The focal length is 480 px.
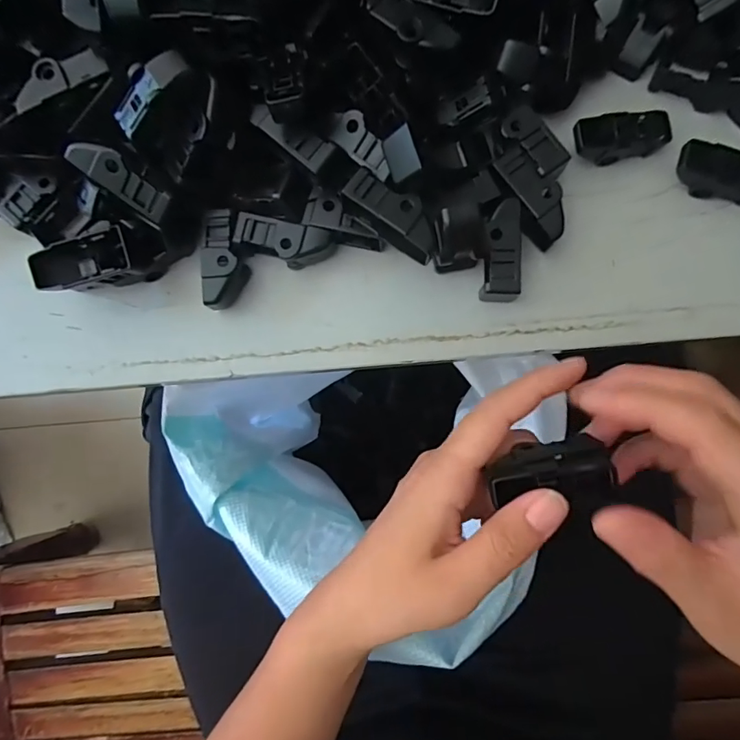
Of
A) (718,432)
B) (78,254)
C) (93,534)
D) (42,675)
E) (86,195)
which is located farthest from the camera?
(93,534)

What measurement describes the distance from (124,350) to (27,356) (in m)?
0.05

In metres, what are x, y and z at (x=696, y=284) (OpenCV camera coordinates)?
(0.164, -0.043, 0.244)

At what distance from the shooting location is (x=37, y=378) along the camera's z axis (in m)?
0.26

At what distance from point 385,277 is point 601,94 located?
5.88 inches

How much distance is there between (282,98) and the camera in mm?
198

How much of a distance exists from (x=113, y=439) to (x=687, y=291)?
895mm

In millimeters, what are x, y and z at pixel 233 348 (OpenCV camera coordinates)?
(-73, -12, 259)

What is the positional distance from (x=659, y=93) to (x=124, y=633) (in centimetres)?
64.0

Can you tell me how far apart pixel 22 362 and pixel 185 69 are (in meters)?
0.18

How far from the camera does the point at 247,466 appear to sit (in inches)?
14.74

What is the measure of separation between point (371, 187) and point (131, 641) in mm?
541

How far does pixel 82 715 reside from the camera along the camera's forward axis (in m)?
0.51

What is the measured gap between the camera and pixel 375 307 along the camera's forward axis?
25.6 cm

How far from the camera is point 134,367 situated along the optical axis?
261 millimetres

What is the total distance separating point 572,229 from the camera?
252mm

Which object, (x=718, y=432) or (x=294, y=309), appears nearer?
(x=718, y=432)

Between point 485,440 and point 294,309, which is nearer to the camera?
point 485,440

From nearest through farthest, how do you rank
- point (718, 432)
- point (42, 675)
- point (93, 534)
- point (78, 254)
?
point (718, 432), point (78, 254), point (42, 675), point (93, 534)

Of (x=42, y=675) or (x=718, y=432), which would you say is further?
(x=42, y=675)

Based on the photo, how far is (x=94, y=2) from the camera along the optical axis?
0.20m

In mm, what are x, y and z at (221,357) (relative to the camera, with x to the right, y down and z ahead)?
(-79, -7, 259)

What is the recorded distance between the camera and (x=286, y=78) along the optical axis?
0.665ft
